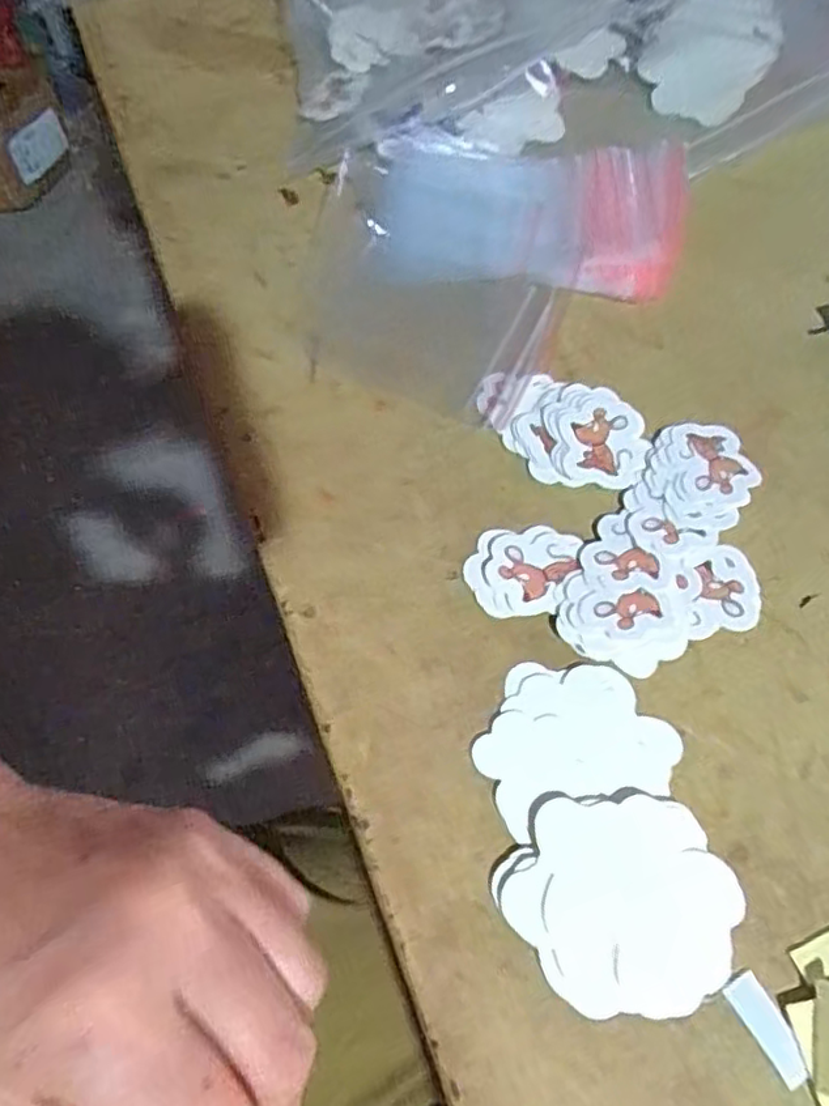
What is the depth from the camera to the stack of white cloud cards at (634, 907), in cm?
23.1
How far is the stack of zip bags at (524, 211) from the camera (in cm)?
36.8
